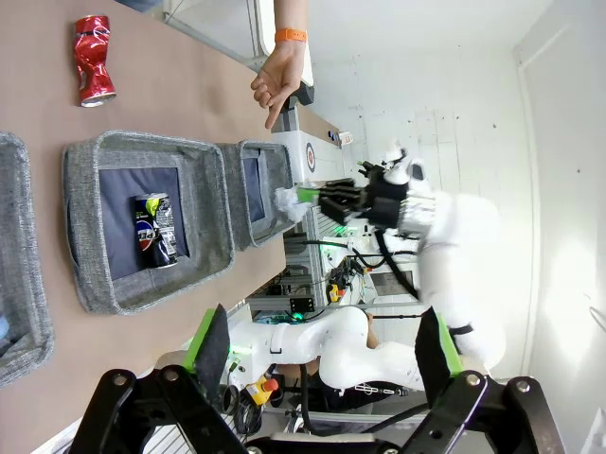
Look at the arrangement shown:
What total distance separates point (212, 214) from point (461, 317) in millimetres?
473

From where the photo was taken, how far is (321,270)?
196.1 centimetres

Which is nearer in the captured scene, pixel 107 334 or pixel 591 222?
pixel 107 334

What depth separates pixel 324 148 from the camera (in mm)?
2352

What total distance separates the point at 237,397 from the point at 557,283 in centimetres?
290.1

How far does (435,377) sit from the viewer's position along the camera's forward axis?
4.19 inches

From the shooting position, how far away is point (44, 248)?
32.5 cm

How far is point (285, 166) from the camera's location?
91.4 centimetres

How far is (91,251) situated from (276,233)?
526 mm

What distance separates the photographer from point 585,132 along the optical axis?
6.028 feet

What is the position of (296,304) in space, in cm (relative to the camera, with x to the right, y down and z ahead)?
(-5.8, 43.7, 204.5)

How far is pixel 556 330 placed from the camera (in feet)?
8.03

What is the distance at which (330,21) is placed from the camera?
2.43 m

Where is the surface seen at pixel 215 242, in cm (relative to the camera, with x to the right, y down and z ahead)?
(-16.6, 2.0, 61.1)

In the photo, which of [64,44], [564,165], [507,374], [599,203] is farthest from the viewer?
[507,374]

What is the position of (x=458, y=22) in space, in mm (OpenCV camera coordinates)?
(1259, -1735, 2282)

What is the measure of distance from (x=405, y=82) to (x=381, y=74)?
256 millimetres

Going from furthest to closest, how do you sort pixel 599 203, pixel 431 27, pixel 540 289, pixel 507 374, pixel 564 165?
pixel 507 374
pixel 540 289
pixel 431 27
pixel 564 165
pixel 599 203

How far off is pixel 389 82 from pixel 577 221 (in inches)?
83.94

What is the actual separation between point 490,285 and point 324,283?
6.853 ft

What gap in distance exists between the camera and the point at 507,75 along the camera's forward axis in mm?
2682

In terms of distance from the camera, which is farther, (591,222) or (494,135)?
(494,135)

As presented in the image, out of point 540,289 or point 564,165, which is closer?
point 564,165
